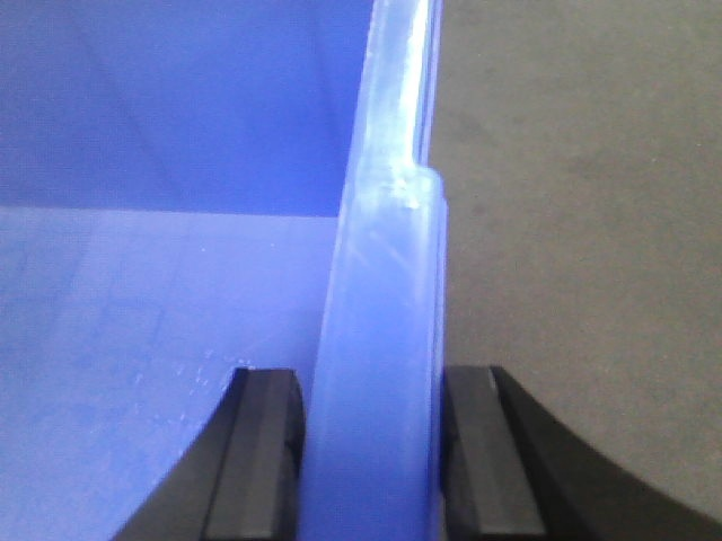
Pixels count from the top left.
farther from viewpoint point (x=99, y=108) vs point (x=512, y=487): point (x=99, y=108)
distant one of point (x=577, y=223), point (x=197, y=514): point (x=577, y=223)
distance camera to point (x=98, y=471) (centimeters): 26.7
true distance point (x=475, y=260) to point (x=577, y=223) (centimeters): 10.8
depth at point (x=234, y=130) (centimeters): 27.0
point (x=99, y=108) ↔ point (x=197, y=514) distance (centimeters): 23.8
